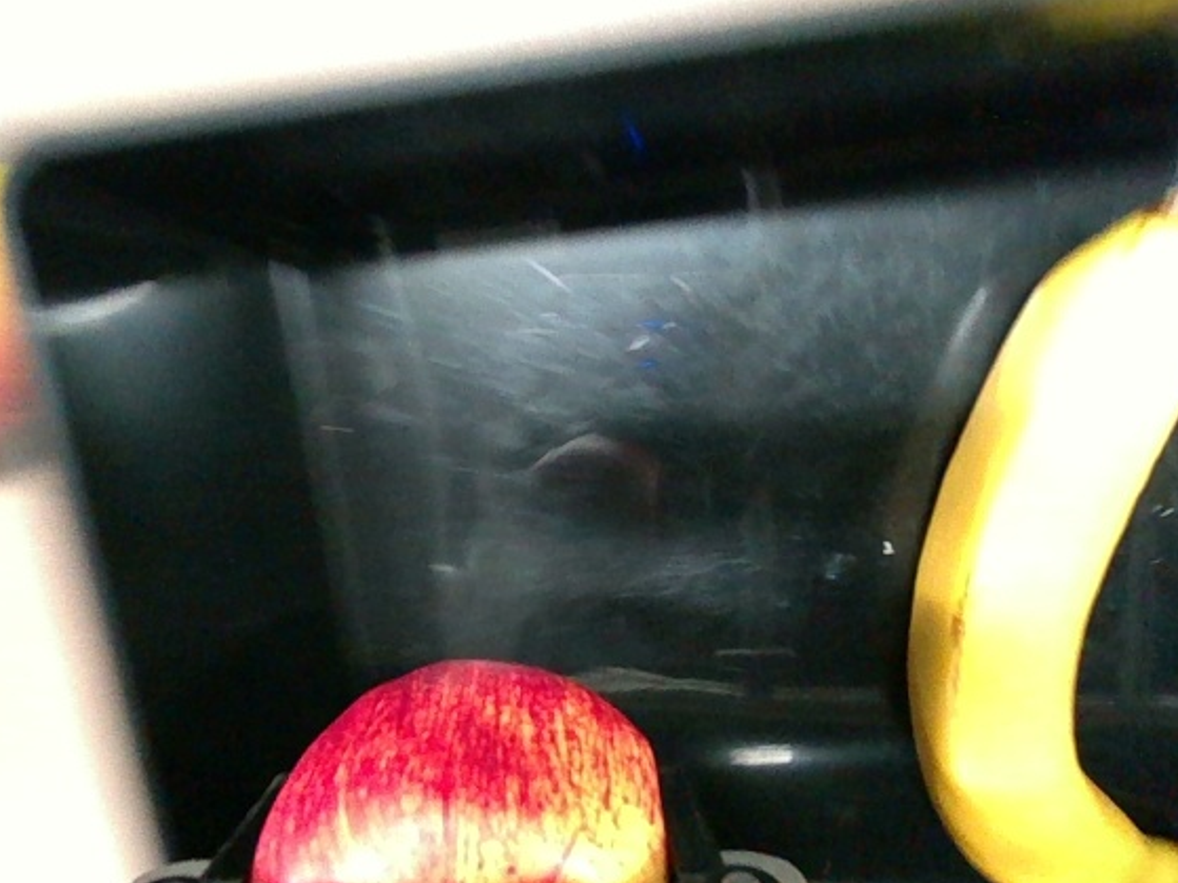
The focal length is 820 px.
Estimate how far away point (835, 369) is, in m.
0.22
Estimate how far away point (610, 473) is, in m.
0.24
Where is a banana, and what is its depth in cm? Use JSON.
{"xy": [1092, 378], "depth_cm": 18.1}
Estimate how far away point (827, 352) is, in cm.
22.0
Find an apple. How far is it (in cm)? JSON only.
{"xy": [460, 841], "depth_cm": 11.0}
